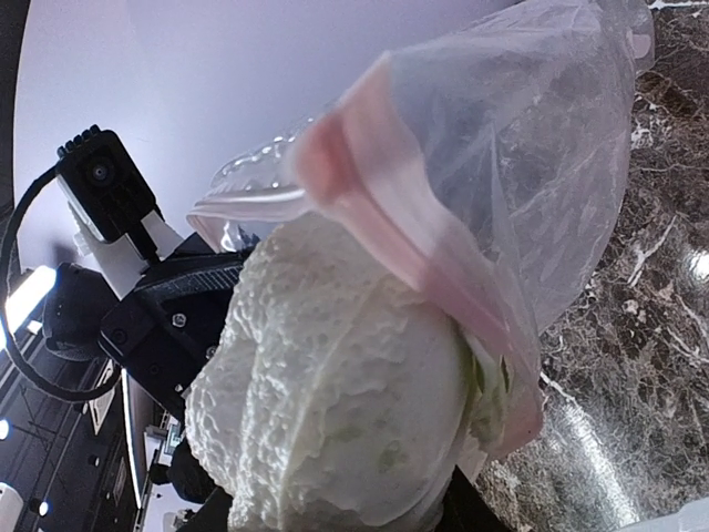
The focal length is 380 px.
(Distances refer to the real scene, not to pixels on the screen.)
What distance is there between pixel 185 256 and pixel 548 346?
13.03 inches

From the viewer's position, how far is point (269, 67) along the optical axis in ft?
2.017

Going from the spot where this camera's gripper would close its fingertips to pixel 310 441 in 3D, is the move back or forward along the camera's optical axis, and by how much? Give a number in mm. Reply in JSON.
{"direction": "back", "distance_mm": 37}

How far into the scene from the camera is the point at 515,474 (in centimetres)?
31.1

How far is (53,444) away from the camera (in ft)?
11.024

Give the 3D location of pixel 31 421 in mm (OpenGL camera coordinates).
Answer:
(-3610, -1783, -3085)

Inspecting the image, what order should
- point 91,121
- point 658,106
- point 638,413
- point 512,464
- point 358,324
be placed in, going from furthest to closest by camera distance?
point 91,121
point 512,464
point 658,106
point 638,413
point 358,324

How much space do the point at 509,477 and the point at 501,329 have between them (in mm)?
342

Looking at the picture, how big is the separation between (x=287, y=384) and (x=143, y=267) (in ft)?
0.504

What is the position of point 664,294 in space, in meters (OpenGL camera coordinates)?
(0.245, -0.021, -0.219)

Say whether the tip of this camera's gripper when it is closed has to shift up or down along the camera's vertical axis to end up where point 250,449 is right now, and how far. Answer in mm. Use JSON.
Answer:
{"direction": "up", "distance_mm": 19}

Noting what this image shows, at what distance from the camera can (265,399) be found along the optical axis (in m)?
0.065

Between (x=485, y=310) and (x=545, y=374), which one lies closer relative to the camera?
(x=485, y=310)

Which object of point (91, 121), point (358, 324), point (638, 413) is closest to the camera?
point (358, 324)

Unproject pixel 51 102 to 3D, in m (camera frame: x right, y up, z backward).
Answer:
(-0.635, 0.356, -0.599)

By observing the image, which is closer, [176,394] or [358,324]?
[358,324]

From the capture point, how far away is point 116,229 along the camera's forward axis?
0.525 ft

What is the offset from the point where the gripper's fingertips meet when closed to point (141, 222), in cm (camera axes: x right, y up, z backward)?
(-10.2, 7.4, -7.7)

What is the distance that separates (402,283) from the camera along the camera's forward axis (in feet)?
0.237

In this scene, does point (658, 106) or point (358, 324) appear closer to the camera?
point (358, 324)

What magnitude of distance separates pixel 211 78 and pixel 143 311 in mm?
608

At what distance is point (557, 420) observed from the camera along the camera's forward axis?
0.947 ft

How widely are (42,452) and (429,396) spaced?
17.278ft

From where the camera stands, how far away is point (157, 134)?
2.166 feet

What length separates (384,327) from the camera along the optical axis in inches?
2.59

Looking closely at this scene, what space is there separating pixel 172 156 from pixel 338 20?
413 millimetres

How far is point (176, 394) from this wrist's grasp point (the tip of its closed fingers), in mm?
109
